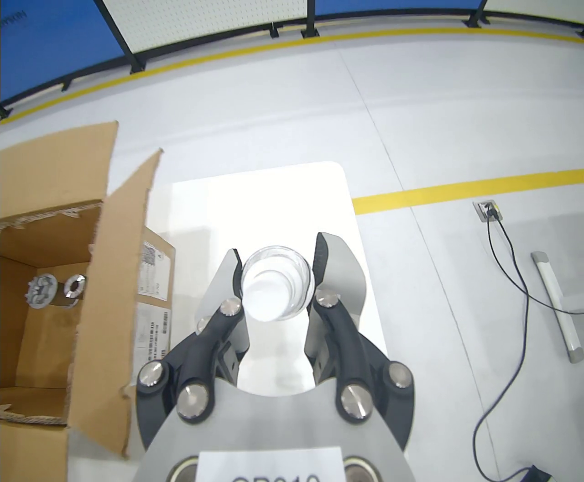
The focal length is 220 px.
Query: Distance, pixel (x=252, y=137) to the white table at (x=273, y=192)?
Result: 1.117m
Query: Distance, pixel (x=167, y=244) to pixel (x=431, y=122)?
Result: 1.671m
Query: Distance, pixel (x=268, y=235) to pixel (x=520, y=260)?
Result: 1.211m
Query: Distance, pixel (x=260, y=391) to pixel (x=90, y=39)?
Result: 2.631m
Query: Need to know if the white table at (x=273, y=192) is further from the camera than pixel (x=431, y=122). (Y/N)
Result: N
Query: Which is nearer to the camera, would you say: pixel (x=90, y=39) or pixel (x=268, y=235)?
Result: pixel (x=268, y=235)
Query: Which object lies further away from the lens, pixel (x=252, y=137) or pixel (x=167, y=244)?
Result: pixel (x=252, y=137)
